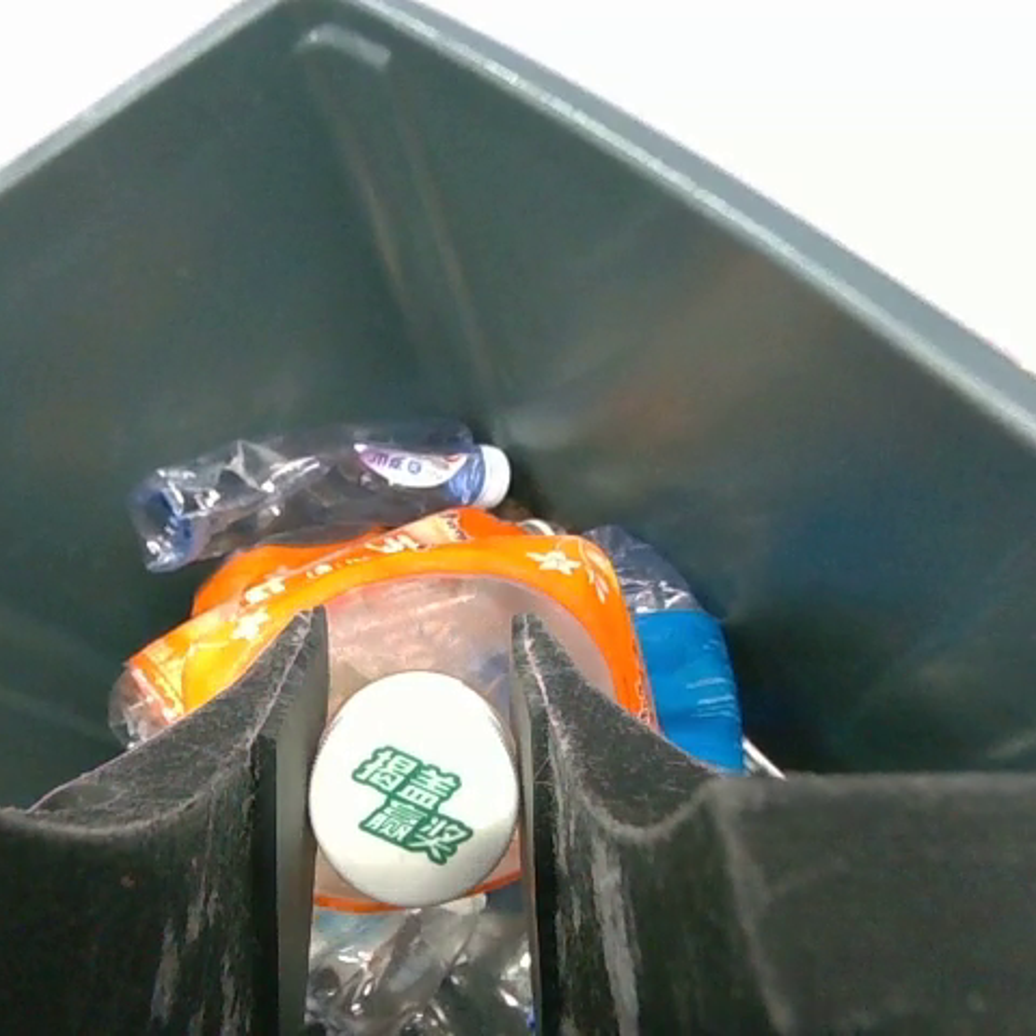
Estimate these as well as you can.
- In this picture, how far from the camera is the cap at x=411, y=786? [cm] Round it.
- 11 cm
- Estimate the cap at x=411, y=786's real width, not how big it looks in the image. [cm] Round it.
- 3 cm
